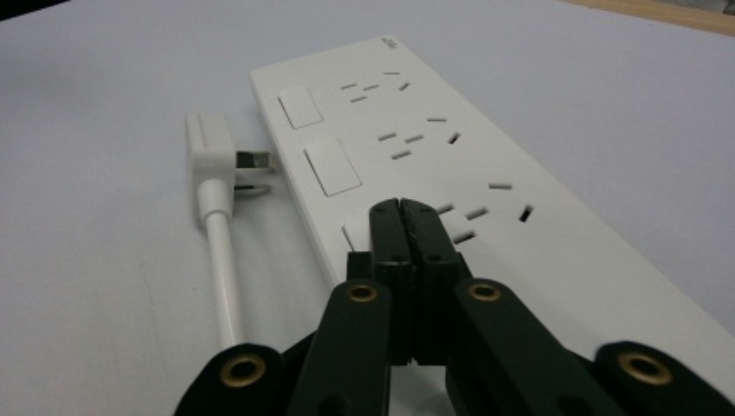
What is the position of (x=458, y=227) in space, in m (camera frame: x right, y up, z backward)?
(0.029, -0.006, -0.119)

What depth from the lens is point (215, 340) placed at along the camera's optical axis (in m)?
0.13

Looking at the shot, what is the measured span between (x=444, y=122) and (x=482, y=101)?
0.07 metres

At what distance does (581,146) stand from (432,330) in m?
0.14

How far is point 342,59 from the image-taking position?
199mm

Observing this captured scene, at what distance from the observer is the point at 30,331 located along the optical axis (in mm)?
133

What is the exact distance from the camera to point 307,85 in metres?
0.18

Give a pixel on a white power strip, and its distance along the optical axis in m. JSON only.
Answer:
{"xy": [416, 130], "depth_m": 0.154}

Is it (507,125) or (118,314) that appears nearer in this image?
(118,314)

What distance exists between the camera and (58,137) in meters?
0.21

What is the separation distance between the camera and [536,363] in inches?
2.08

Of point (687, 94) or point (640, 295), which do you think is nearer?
point (640, 295)

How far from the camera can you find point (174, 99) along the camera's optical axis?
23.2cm

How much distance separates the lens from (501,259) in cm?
11.1

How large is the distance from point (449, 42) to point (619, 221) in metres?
0.17

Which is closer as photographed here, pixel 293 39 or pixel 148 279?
pixel 148 279

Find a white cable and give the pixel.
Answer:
(224, 269)

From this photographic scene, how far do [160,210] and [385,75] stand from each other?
123mm

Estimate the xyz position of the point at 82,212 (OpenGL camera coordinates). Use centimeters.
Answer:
(-13.1, -0.2, -17.2)
